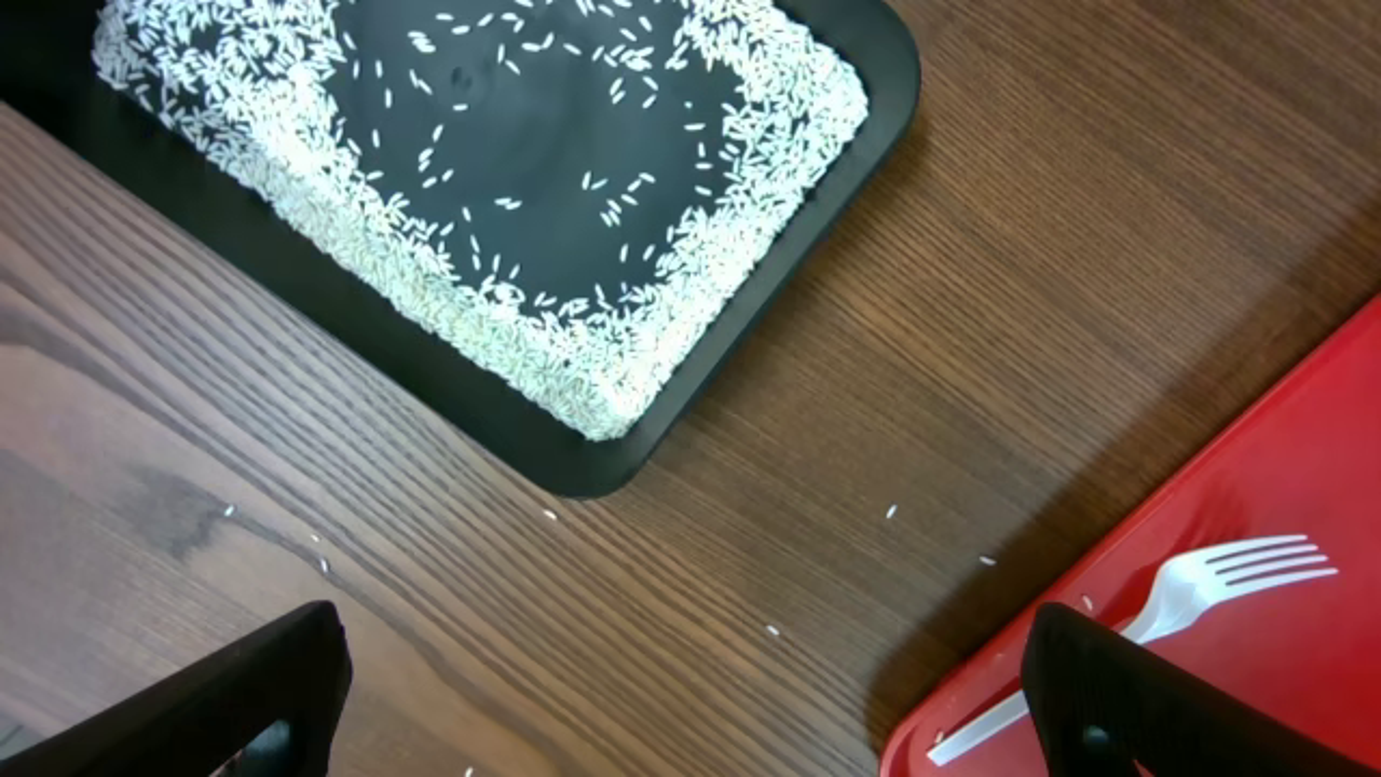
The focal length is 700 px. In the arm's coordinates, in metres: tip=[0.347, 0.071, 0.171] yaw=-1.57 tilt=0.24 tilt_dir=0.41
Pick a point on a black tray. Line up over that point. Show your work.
Black tray: at (74, 106)
Where the gripper would land: (735, 370)
Error right in the picture ≈ -0.243 m
Error up in the picture ≈ 0.095 m
Picture right, in the arm's axes = (cos(yaw), sin(yaw)) = (cos(-1.57), sin(-1.57)) = (0.001, -1.000)
Picture up, in the arm's axes = (-sin(yaw), cos(yaw)) = (1.000, 0.001)
Move = error right * picture right + error up * picture up = -0.243 * (0.001, -1.000) + 0.095 * (1.000, 0.001) = (0.095, 0.243) m
Target = tip + move = (0.347, 0.071) + (0.095, 0.243) = (0.442, 0.314) m
Distance to move = sqrt(0.095^2 + 0.243^2) = 0.261 m
Lined up already (within 0.02 m)? 0.261 >= 0.02, so no
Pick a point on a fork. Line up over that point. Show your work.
Fork: at (1211, 575)
Where the gripper would land: (735, 370)
Error right in the picture ≈ 0.185 m
Error up in the picture ≈ -0.073 m
Picture right, in the arm's axes = (cos(yaw), sin(yaw)) = (cos(-1.57), sin(-1.57)) = (0.001, -1.000)
Picture up, in the arm's axes = (-sin(yaw), cos(yaw)) = (1.000, 0.001)
Move = error right * picture right + error up * picture up = 0.185 * (0.001, -1.000) + (-0.073) * (1.000, 0.001) = (-0.073, -0.185) m
Target = tip + move = (0.347, 0.071) + (-0.073, -0.185) = (0.274, -0.114) m
Distance to move = sqrt((-0.073)^2 + (-0.185)^2) = 0.199 m
Lined up already (within 0.02 m)? 0.199 >= 0.02, so no
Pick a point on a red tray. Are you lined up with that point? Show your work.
Red tray: at (1282, 478)
Where the gripper would land: (735, 370)
Error right in the picture ≈ 0.204 m
Error up in the picture ≈ -0.033 m
Picture right, in the arm's axes = (cos(yaw), sin(yaw)) = (cos(-1.57), sin(-1.57)) = (0.001, -1.000)
Picture up, in the arm's axes = (-sin(yaw), cos(yaw)) = (1.000, 0.001)
Move = error right * picture right + error up * picture up = 0.204 * (0.001, -1.000) + (-0.033) * (1.000, 0.001) = (-0.033, -0.204) m
Target = tip + move = (0.347, 0.071) + (-0.033, -0.204) = (0.314, -0.133) m
Distance to move = sqrt((-0.033)^2 + (-0.204)^2) = 0.207 m
Lined up (within 0.02 m)? 0.207 >= 0.02, so no
